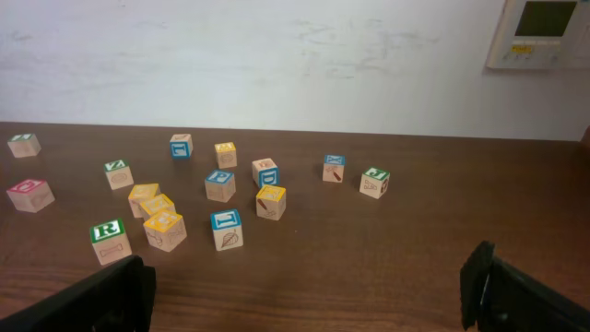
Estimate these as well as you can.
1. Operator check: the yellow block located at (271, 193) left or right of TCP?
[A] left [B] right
[A] left
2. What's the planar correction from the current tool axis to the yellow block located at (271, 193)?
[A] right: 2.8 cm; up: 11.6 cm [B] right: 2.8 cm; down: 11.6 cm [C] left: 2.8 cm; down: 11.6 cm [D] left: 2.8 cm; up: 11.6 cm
[C] left: 2.8 cm; down: 11.6 cm
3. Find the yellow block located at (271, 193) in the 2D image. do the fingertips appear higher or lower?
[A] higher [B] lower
[B] lower
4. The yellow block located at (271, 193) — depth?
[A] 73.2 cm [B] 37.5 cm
[B] 37.5 cm
